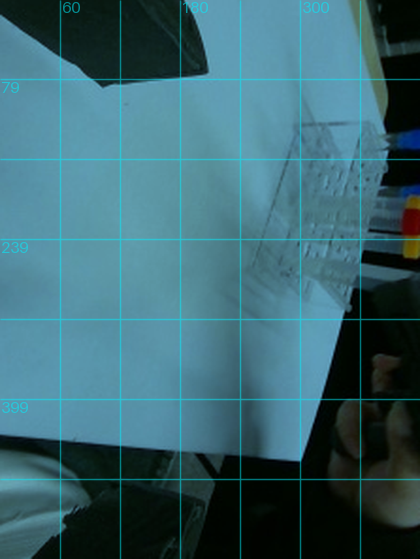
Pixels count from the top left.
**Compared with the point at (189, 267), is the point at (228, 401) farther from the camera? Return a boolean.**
true

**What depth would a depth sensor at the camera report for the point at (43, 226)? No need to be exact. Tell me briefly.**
About 20 cm.

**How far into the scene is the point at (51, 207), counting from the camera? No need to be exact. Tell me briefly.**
That's 20 cm.

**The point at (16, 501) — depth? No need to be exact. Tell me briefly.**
I'd estimate 22 cm.

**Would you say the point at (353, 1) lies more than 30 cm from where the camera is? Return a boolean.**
true

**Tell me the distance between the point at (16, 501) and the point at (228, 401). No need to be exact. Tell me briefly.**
The distance is about 20 cm.

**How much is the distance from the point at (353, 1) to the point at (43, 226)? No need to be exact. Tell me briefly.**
My estimate is 52 cm.

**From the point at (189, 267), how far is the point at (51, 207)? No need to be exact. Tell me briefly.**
Close to 12 cm.

